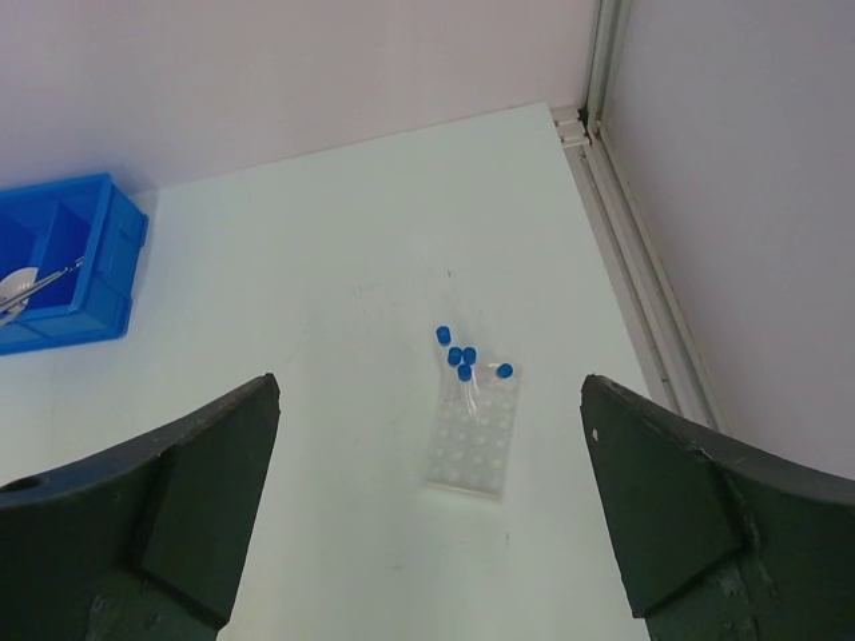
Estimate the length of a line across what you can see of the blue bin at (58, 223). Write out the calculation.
Actual size ≈ 20.8 cm
Opposite edges: (74, 179), (74, 343)
Size in pixels = 343 − 179 = 164 px
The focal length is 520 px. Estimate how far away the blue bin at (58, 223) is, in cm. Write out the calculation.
Depth = focal length × actual size / size in pixels = 520 × 20.8 / 164 = 66.0 cm
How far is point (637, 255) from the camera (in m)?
0.600
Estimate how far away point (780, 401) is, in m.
0.433
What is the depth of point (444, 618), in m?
0.455
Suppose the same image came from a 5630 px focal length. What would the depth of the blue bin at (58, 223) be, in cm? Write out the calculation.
Depth = focal length × actual size / size in pixels = 5630 × 20.8 / 164 = 714.0 cm
